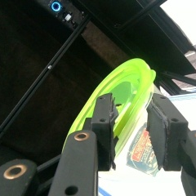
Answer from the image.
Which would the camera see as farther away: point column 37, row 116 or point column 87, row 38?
Point column 87, row 38.

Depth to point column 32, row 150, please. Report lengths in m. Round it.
Around 1.2 meters.

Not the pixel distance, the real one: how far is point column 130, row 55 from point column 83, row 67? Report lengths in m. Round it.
Around 0.4 meters.

